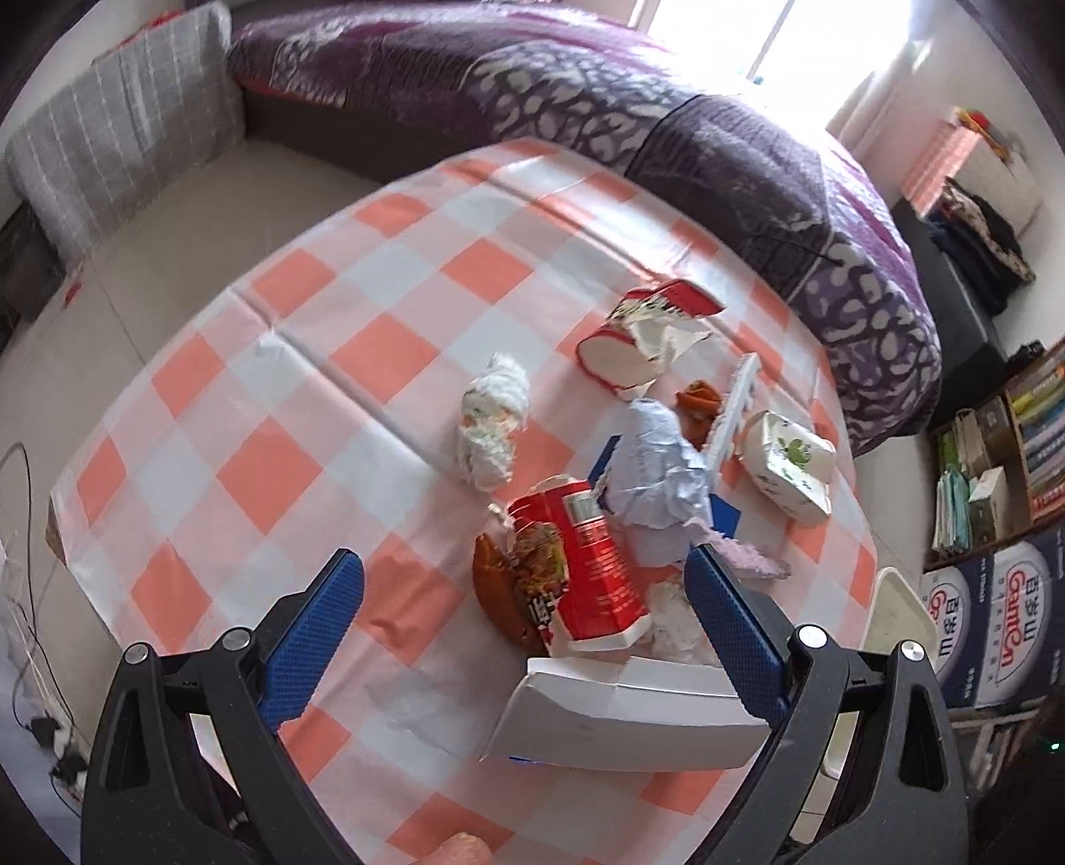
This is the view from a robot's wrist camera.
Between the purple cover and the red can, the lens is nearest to the red can.
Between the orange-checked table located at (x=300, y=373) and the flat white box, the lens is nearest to the flat white box.
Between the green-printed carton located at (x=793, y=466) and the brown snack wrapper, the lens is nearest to the brown snack wrapper.
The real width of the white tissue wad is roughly 3.6 cm.
